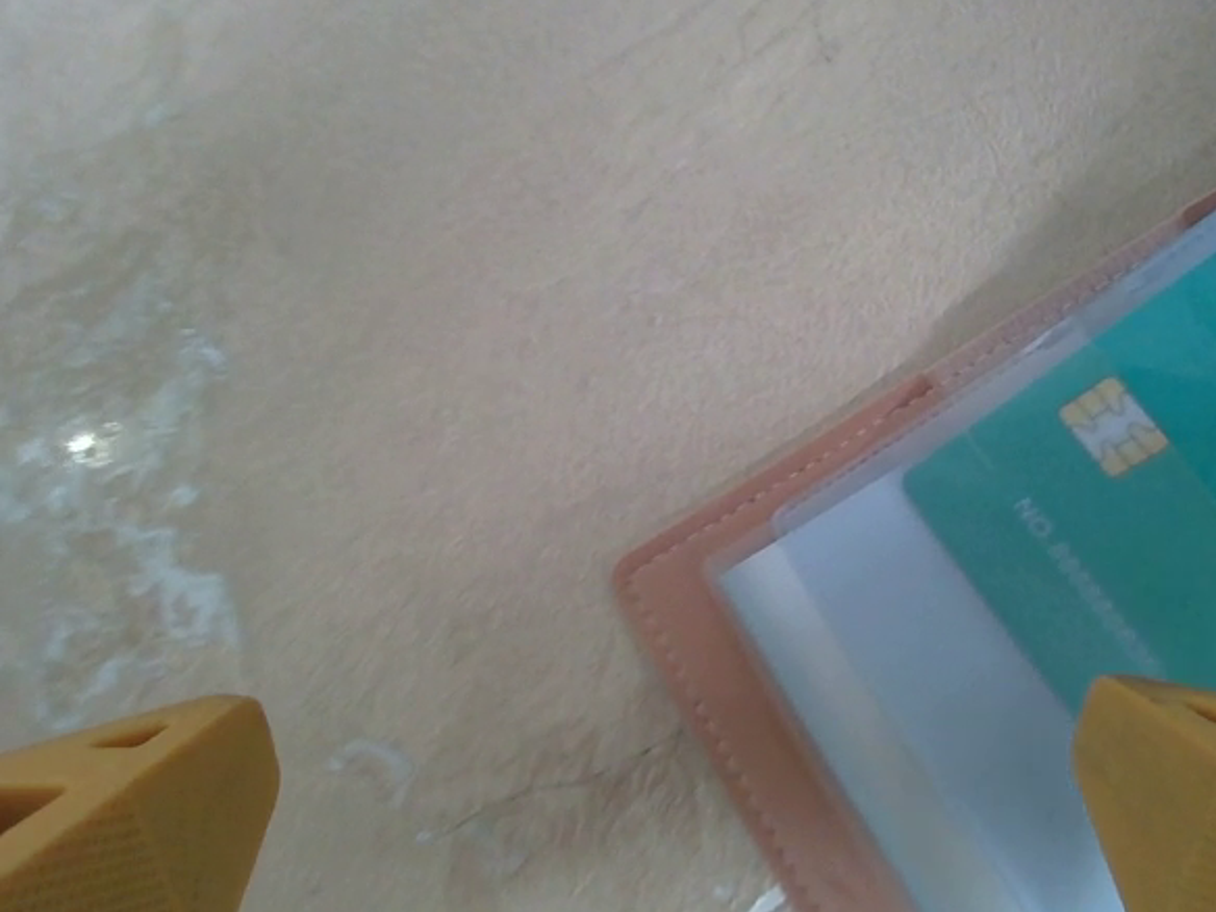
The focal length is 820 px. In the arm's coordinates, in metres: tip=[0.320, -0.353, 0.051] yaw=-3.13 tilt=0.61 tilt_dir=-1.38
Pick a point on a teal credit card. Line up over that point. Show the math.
Teal credit card: at (1167, 523)
Spot straight below the gripper: (689, 675)
Error right in the image ≈ 0.067 m
Error up in the image ≈ 0.023 m
Image right, in the arm's axes = (cos(yaw), sin(yaw)) = (cos(-3.13), sin(-3.13)) = (-1.000, -0.012)
Image up, in the arm's axes = (-sin(yaw), cos(yaw)) = (0.012, -1.000)
Move = error right * image right + error up * image up = 0.067 * (-1.000, -0.012) + 0.023 * (0.012, -1.000) = (-0.067, -0.024) m
Goal = tip + move = (0.320, -0.353) + (-0.067, -0.024) = (0.253, -0.377) m
Distance to move = sqrt((-0.067)^2 + (-0.024)^2) = 0.071 m
Lined up to begin with (within 0.02 m)? 0.071 >= 0.02, so no
